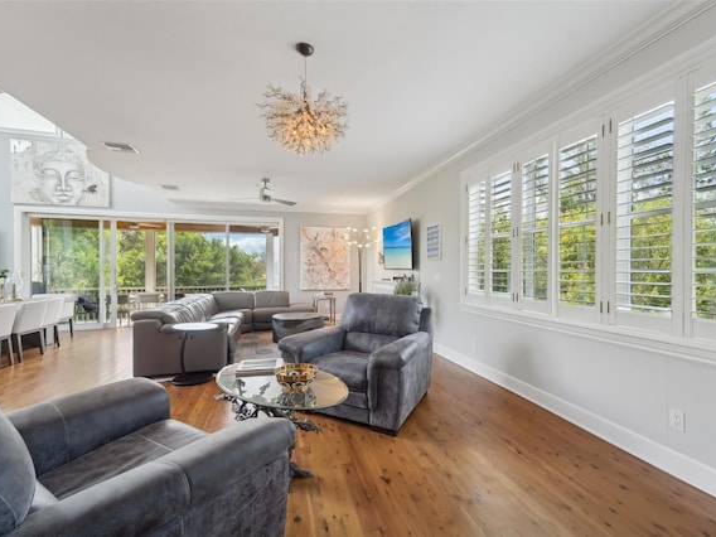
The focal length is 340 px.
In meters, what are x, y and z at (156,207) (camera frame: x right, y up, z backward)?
(-4.17, 1.27, -7.13)

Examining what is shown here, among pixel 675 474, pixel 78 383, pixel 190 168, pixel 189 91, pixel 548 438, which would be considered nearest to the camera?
pixel 675 474

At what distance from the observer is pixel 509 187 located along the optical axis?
130 inches

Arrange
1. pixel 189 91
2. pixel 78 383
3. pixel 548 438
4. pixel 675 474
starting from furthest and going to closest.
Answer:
pixel 78 383
pixel 189 91
pixel 548 438
pixel 675 474

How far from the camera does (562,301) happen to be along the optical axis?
2719 millimetres

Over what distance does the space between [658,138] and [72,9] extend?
355 centimetres

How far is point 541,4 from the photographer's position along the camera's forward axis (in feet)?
6.04

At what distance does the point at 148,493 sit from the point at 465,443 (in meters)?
2.05

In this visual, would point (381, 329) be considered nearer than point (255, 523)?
No

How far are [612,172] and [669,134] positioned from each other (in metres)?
0.38

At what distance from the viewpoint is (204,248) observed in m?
7.52

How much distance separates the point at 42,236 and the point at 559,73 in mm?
8786

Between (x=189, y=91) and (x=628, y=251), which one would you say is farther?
(x=189, y=91)

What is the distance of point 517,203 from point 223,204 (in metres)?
6.19

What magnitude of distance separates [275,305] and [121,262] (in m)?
3.34

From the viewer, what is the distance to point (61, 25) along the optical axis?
2101mm

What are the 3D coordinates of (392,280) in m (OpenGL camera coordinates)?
(0.66, -0.22, -6.23)

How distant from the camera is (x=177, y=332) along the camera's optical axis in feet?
12.3

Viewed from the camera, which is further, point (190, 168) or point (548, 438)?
point (190, 168)

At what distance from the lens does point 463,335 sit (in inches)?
162

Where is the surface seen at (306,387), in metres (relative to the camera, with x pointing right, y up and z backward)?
(-0.29, -0.69, -1.97)

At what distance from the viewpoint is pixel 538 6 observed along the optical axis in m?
1.86

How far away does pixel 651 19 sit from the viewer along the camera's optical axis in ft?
6.39
